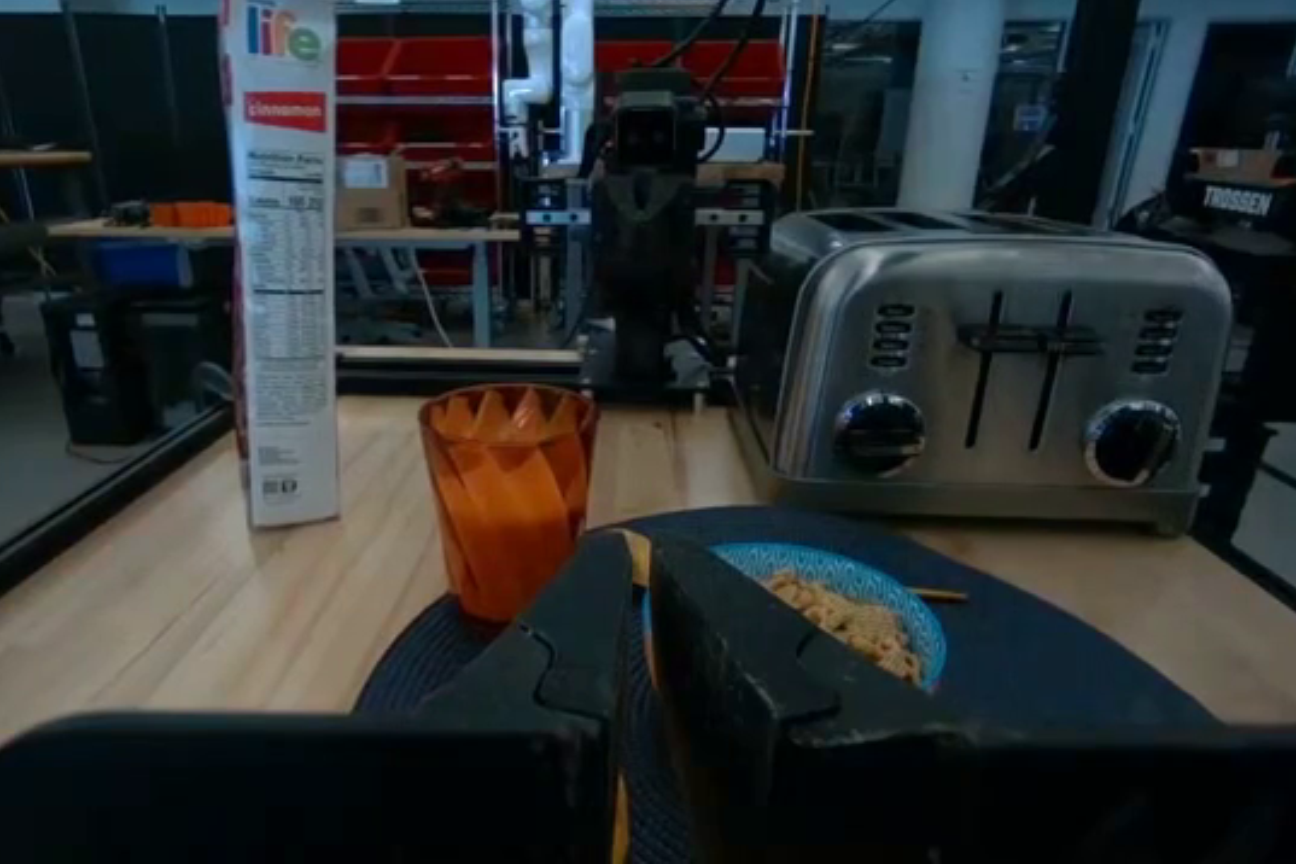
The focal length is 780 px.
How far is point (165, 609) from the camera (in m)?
0.43
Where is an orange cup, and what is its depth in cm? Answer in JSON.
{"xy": [486, 454], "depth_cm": 36.7}
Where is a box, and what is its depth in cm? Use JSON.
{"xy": [271, 88], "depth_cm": 42.2}
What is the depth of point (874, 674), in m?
0.07
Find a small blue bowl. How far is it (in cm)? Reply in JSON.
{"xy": [855, 585], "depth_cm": 35.8}
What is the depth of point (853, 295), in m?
0.47
